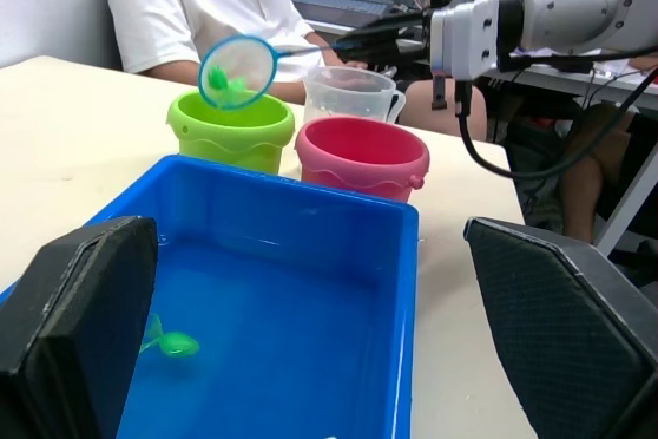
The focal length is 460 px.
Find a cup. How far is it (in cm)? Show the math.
Pixel: (340, 91)
Edge pixels: (307, 94), (402, 94)
Size in pixels = 402 − 307 = 95 px
Actual size ≈ 8.8 cm
Distance = focal length × actual size / size in pixels = 460 × 8.8 / 95 = 42.6 cm
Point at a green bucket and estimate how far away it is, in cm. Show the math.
Pixel: (248, 138)
Edge pixels: (169, 112), (290, 139)
Size in pixels = √((290 − 169)² + (139 − 112)²) = 124 px
Actual size ≈ 10.5 cm
Distance = focal length × actual size / size in pixels = 460 × 10.5 / 124 = 39.0 cm
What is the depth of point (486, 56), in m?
0.341
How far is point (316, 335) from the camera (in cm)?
30.5
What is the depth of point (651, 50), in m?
0.336
